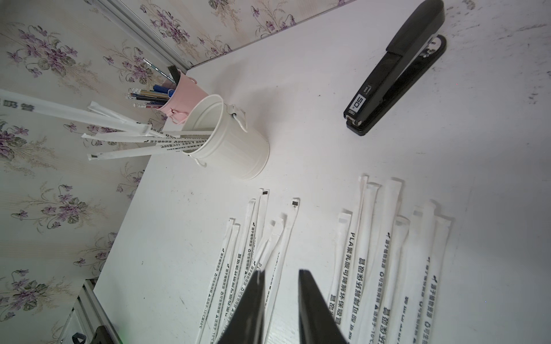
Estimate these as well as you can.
Question: pointing at the black stapler @ x=416, y=48: required horizontal and vertical move
I need it in centimetres.
Answer: right by 15.5 centimetres; up by 10.6 centimetres

Question: Estimate the left/right move needed to align the gripper with the pink cup @ x=188, y=95. I need it in centimetres.
Answer: left by 19.1 centimetres

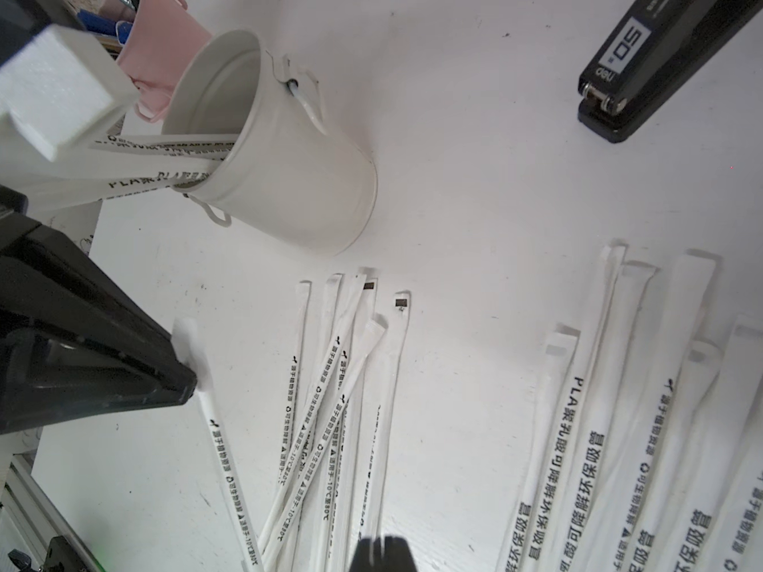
Question: pointing at the pink cup @ x=167, y=39: required horizontal and vertical move
I need it in centimetres.
Answer: left by 17.5 centimetres; up by 15.4 centimetres

Question: Estimate the left/right move needed to align the gripper with the small white bucket @ x=297, y=183. I need it in centimetres.
Answer: left by 5.0 centimetres

